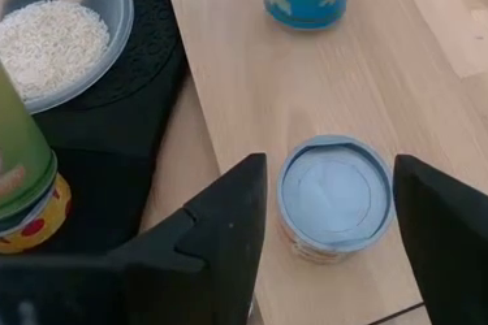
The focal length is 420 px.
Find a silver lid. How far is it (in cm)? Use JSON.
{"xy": [333, 185], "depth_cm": 23.0}
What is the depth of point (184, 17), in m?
0.345
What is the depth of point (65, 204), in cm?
29.1
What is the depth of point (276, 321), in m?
0.248
